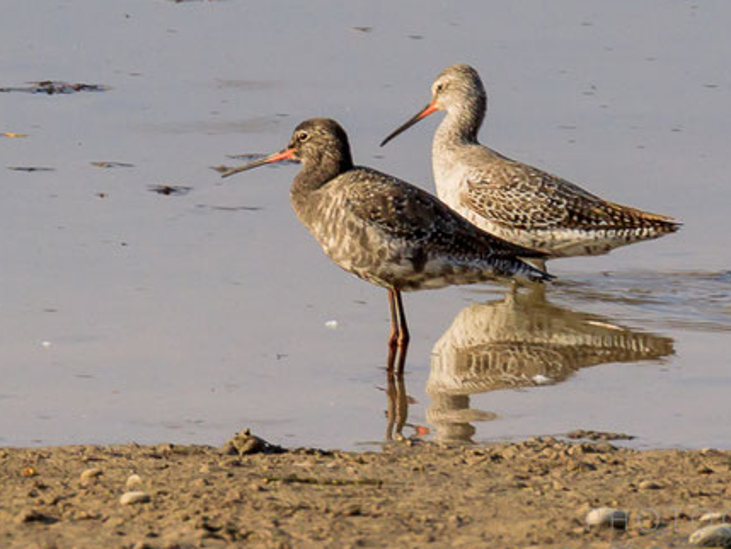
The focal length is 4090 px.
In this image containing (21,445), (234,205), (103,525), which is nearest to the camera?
(103,525)

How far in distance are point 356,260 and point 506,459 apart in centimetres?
561

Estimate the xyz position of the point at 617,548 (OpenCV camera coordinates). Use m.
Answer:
(0.77, 0.83, 12.46)

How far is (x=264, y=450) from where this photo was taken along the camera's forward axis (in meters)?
15.5

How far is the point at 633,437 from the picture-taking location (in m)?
17.0

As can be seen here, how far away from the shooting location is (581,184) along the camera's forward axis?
25469 mm

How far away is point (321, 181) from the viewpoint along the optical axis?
21.9 metres

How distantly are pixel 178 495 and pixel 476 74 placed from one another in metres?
12.8

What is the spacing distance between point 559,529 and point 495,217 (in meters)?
11.8

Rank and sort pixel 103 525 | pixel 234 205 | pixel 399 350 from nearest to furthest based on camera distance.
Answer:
pixel 103 525 → pixel 399 350 → pixel 234 205

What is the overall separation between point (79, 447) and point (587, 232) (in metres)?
8.71

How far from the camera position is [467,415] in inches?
707

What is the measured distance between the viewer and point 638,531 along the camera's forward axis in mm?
12909

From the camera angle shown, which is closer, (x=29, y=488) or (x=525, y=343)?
(x=29, y=488)

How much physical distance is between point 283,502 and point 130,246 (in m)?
8.46

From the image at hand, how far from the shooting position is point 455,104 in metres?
26.4

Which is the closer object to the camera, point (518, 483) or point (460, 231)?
point (518, 483)

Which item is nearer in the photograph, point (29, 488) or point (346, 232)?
point (29, 488)

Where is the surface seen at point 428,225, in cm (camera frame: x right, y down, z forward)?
(33, -25, 2141)

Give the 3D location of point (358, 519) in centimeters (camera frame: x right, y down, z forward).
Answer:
(-2, 79, 1316)

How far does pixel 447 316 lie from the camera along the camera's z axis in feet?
72.3

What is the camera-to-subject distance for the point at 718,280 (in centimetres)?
2226

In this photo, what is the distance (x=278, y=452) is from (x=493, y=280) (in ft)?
21.5
